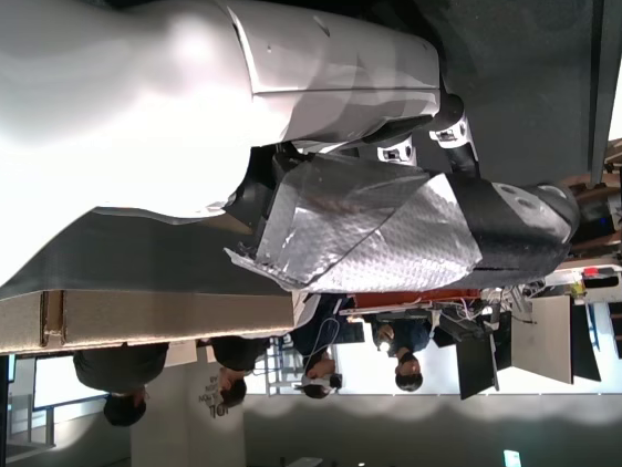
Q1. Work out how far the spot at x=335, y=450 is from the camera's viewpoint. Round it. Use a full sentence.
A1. The estimated depth of the spot at x=335, y=450 from the camera is 13 feet.

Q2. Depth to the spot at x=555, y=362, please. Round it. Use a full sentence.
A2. The spot at x=555, y=362 appears at a camera distance of 5 feet.

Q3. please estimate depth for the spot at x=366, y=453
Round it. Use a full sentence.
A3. The spot at x=366, y=453 is at a depth of 12 feet.

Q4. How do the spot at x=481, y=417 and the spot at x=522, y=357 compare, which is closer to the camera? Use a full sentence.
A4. Between the spot at x=481, y=417 and the spot at x=522, y=357, the lens is nearest to the spot at x=522, y=357.

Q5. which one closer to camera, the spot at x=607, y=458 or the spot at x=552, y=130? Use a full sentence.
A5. In the comparison between the spot at x=607, y=458 and the spot at x=552, y=130, the closer to the camera is the spot at x=552, y=130.

